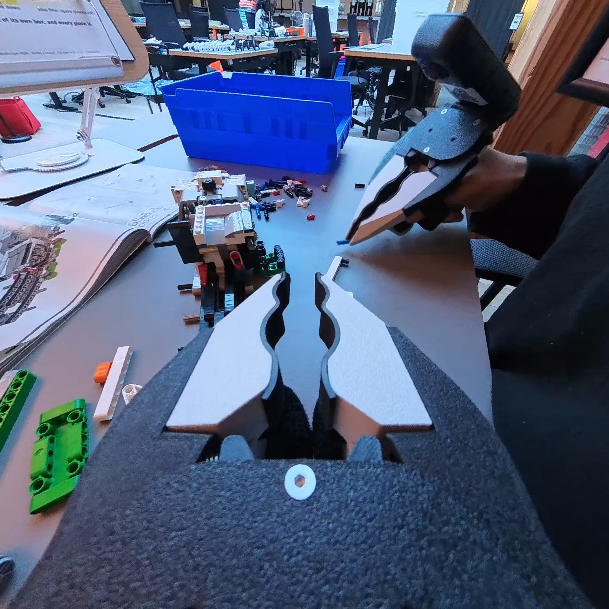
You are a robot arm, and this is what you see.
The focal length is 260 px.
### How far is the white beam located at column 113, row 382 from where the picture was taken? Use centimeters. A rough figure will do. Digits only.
18

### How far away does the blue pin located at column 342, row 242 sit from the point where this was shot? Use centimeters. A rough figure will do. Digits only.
29

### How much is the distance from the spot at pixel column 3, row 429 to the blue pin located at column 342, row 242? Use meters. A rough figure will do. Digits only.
0.31

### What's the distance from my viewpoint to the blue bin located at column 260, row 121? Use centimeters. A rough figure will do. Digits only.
40

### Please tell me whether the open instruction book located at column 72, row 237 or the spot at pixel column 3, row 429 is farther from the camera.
open instruction book located at column 72, row 237

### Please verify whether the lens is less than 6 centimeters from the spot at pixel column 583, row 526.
nope

